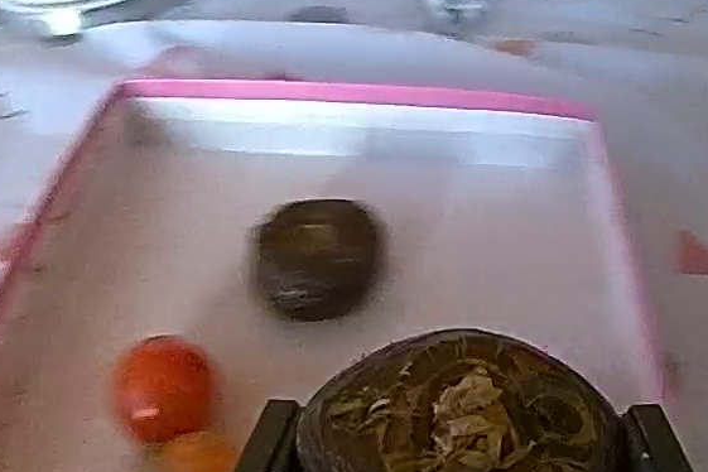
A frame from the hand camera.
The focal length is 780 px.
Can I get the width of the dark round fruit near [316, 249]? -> 38 millimetres
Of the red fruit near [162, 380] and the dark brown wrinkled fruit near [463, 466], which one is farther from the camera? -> the red fruit
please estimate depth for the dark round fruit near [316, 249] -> 227 millimetres
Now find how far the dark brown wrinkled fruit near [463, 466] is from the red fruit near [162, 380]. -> 120 millimetres
